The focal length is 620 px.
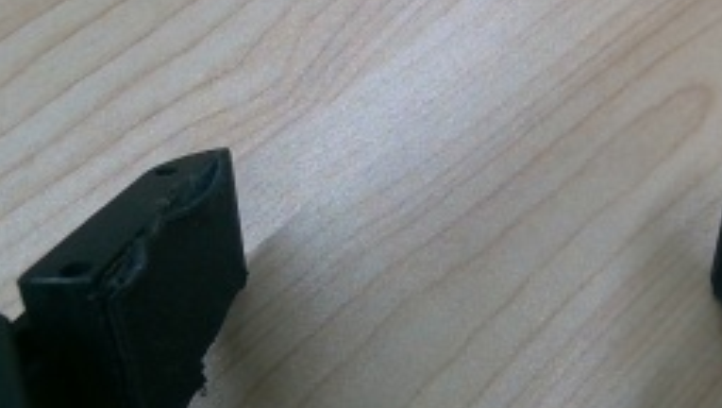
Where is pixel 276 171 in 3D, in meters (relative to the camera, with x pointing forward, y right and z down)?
(0.115, -0.015, -0.006)

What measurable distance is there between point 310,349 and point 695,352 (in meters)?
0.06

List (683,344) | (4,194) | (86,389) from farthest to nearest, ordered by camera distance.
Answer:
(4,194)
(683,344)
(86,389)

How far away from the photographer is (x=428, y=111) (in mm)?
116

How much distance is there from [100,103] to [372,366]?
2.86 inches

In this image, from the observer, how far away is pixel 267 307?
10.5cm

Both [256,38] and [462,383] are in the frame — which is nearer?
[462,383]

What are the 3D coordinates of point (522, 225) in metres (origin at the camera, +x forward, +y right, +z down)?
(0.105, 0.028, 0.004)

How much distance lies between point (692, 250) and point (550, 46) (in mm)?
48

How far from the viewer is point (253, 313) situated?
0.10 metres

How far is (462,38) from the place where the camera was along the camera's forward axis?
0.12 metres

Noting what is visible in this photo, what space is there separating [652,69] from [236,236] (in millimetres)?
84

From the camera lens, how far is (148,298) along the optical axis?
70 mm

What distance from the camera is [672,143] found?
108 millimetres

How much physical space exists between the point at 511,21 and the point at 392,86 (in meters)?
0.03

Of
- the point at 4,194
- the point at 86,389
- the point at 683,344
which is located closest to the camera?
the point at 86,389

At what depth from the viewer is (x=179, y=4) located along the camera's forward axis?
133mm

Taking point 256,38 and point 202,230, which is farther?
point 256,38

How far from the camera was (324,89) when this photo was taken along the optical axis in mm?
120

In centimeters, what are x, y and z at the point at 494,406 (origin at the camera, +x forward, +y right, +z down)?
(9.5, 2.1, 3.2)

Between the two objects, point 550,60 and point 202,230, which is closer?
point 202,230

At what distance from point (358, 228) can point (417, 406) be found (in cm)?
3.2

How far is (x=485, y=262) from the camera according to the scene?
10.4 centimetres
